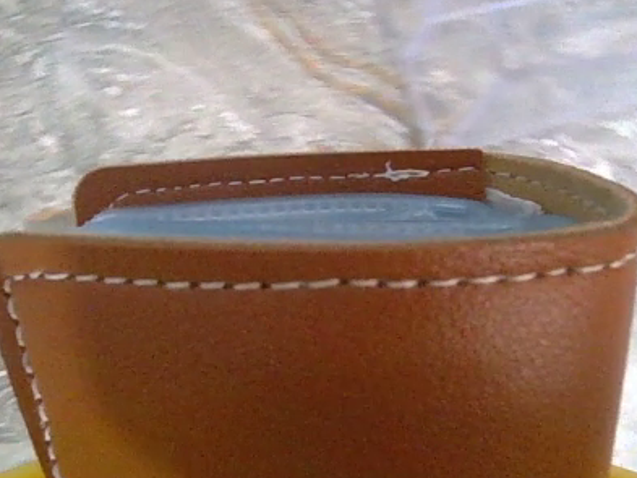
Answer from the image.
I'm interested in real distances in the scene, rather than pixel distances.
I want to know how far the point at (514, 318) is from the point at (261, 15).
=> Roughly 14.3 cm.
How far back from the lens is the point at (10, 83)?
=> Roughly 15.7 cm.
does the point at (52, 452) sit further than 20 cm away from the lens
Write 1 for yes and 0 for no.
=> 0
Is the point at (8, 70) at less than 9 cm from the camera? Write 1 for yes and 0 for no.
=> 0
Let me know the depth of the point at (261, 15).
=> Roughly 17.4 cm.
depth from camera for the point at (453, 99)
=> Roughly 19.1 cm.
